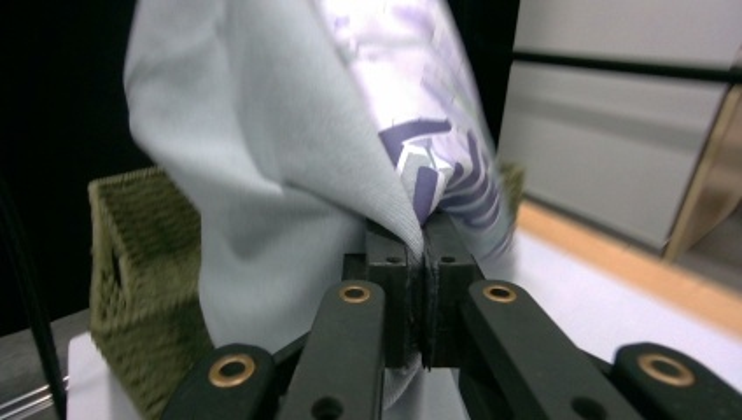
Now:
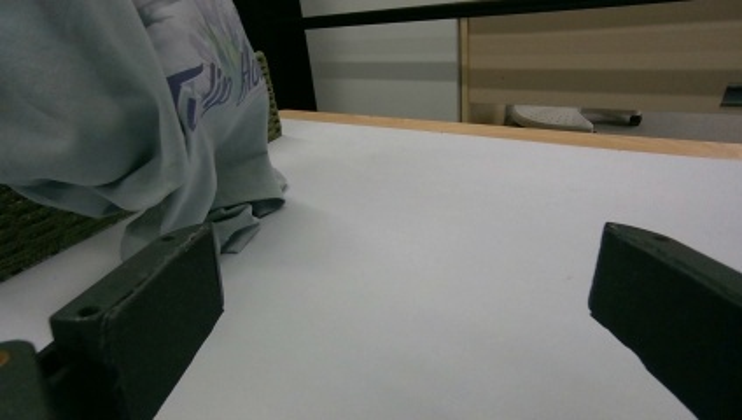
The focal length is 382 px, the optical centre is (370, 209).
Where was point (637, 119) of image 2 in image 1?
out of view
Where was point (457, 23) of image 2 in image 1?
[727, 88]
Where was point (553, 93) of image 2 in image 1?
out of view
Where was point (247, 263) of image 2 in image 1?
out of view
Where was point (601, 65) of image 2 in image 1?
out of view
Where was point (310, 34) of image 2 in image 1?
[517, 64]
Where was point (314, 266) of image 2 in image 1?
out of view
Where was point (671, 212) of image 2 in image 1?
out of view
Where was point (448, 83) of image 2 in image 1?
[682, 155]
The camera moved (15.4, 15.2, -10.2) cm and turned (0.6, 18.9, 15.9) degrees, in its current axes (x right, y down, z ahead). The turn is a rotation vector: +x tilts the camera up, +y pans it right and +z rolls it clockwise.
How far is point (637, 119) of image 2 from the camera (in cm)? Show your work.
Same point in image 1: out of view, so can't triangulate
Depth by eye ≈ 183.5 cm
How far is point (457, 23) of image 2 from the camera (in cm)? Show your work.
Same point in image 1: (727, 88)
Lens distortion: small
Without the rotation = (727, 88) rotated by (-0.6, -18.9, -15.9) degrees = (508, 55)
Disparity in x = 508 − 457 = 51 px
Pixels from centre = 508 − 370 = 138 px
Depth = (focal length × move right − pixels from centre × move ahead) / disparity = (382 × 15.4 − 138 × (-10.2)) / 51 = (5882.8 − (-1407.6)) / 51 = 7290.4 / 51 = 142.9 cm
